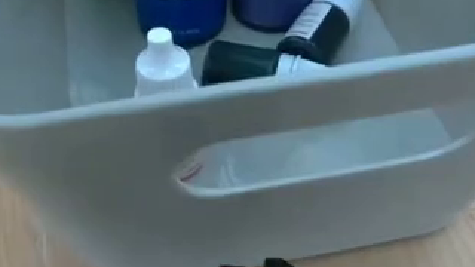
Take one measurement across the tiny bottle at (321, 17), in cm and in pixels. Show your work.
Actual size ≈ 1.7 cm
Edges: (306, 8), (347, 32)
Size in the image = √((347 − 306)² + (32 − 8)²) = 48 px
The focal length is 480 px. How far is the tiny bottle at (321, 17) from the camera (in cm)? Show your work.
Distance from the camera = focal length × actual size ÷ size in the image = 480 × 1.7 ÷ 48 = 17.0 cm
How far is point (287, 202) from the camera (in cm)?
10.3
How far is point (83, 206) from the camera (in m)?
0.09
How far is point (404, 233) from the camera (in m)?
0.14
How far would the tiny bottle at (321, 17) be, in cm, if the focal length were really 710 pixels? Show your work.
Distance from the camera = focal length × actual size ÷ size in the image = 710 × 1.7 ÷ 48 = 25.1 cm
